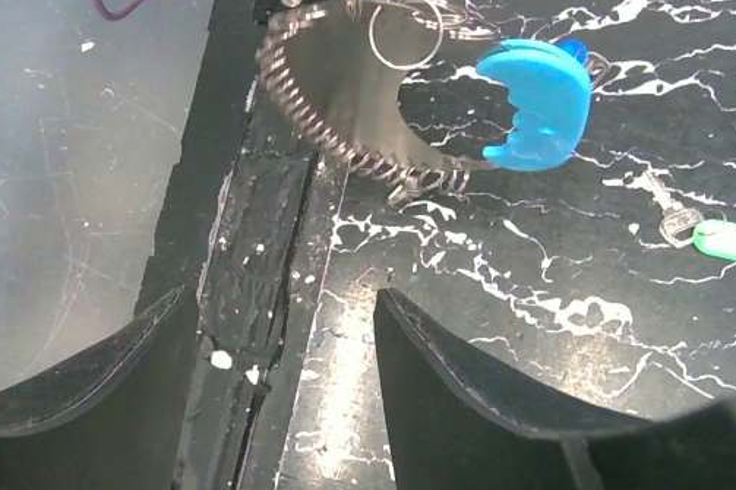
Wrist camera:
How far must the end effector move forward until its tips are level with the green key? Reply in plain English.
13.7 cm from the fingertips.
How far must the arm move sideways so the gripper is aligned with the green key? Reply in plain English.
26.3 cm right or so.
